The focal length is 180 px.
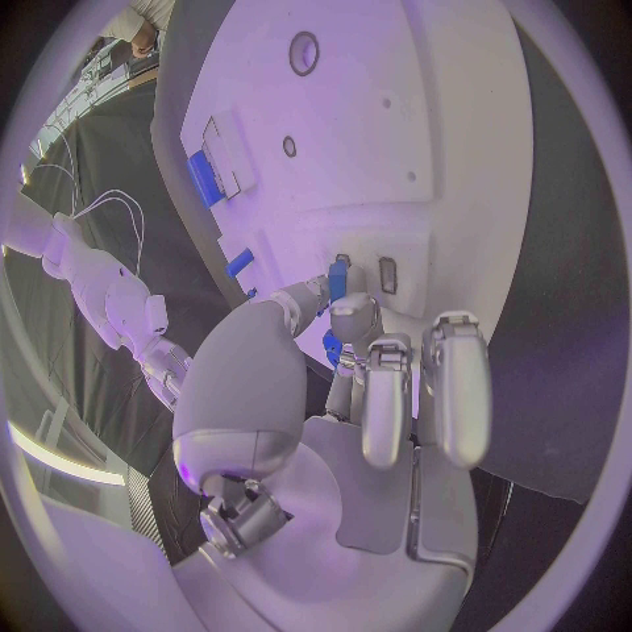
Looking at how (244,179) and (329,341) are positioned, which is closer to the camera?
(244,179)

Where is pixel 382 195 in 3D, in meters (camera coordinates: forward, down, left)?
(0.085, -0.054, -0.035)

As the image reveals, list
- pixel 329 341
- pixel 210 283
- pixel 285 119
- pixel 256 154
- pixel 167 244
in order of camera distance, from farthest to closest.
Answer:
pixel 210 283
pixel 167 244
pixel 329 341
pixel 256 154
pixel 285 119

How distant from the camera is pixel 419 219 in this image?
0.279 feet

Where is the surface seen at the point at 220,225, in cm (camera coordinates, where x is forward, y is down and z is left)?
(27.2, -13.2, 17.4)

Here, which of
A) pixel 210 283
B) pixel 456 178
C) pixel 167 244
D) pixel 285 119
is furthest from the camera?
pixel 210 283

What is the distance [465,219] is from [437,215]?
1.5 cm

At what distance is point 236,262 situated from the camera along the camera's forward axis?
21.0 centimetres

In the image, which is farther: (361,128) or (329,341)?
(329,341)

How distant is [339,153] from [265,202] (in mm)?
100

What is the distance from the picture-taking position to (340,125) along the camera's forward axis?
75 mm

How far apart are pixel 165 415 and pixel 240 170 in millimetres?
1339

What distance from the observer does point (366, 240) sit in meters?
0.11

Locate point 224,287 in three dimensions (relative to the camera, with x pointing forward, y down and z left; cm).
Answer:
(56.2, -8.5, 32.5)

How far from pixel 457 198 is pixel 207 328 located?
4.145 feet

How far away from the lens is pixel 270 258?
0.22 m

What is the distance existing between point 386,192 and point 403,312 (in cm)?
7.0

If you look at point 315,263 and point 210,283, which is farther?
point 210,283

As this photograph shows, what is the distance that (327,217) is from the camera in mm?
126

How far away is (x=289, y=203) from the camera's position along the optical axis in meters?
0.14

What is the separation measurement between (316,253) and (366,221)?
0.06m

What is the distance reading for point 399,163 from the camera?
0.07m

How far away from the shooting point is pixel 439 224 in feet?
0.26
